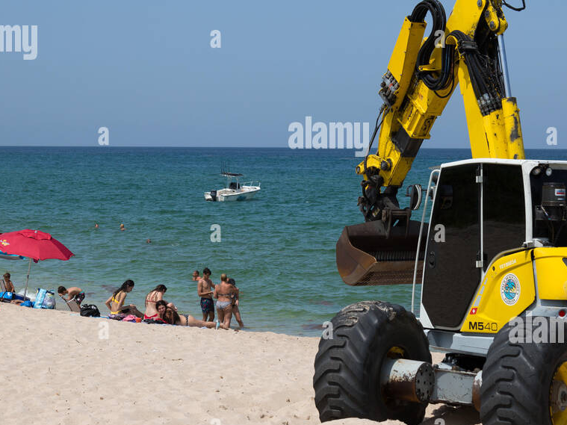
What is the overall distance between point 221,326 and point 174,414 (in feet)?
31.8

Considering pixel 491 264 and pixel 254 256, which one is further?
pixel 254 256

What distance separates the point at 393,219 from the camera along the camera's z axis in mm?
9848

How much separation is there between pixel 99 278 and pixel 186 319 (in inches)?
344

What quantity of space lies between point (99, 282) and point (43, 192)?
49721 millimetres

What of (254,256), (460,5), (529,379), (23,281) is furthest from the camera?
(254,256)

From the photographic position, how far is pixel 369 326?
7572 millimetres

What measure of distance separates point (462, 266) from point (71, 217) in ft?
142

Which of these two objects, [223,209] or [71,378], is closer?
[71,378]

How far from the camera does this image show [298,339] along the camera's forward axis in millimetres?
16170

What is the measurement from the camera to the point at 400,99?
9.85 m

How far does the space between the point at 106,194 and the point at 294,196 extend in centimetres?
1601

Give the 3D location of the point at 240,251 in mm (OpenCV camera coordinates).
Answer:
(-1745, 1567, 33270)

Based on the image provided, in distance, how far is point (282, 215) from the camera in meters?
51.6

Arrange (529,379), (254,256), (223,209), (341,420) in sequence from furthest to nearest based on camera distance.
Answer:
(223,209), (254,256), (341,420), (529,379)

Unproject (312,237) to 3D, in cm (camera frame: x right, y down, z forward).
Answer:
(137, 115, 3809)

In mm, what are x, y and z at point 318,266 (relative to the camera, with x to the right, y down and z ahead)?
(1244, 1886, 28684)

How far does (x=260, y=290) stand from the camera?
24488 mm

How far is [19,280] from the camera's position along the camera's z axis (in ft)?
84.3

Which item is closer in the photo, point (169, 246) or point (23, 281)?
point (23, 281)

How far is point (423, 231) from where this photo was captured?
867 centimetres

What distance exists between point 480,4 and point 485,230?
9.02 ft

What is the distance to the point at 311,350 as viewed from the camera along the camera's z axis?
1458cm
